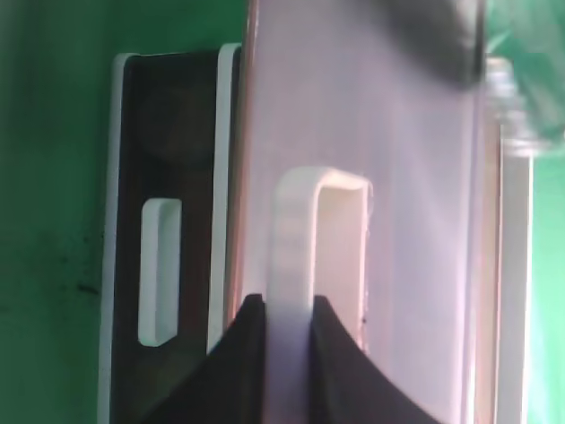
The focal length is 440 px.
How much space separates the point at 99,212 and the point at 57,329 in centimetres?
8.0

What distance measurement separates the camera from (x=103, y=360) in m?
0.303

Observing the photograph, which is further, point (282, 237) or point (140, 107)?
point (140, 107)

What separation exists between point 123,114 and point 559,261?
428 millimetres

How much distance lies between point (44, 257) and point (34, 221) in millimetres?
23

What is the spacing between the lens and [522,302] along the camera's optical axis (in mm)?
322

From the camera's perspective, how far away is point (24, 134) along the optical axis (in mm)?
253

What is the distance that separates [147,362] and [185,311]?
0.045 m

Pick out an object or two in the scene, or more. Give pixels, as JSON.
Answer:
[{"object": "drawer", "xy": [420, 220]}]

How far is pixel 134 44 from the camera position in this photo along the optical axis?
1.114 ft

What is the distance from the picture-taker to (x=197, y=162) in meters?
0.279

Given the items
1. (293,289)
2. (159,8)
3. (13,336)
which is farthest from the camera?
(159,8)

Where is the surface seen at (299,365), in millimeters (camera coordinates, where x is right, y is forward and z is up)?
(4, 100, -34)

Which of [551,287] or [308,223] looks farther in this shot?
[551,287]

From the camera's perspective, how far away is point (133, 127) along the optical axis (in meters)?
0.296

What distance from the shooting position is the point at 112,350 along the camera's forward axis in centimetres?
30.0

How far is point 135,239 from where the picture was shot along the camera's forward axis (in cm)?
29.3

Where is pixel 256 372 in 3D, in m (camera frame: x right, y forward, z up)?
(-0.005, 0.086, -0.031)
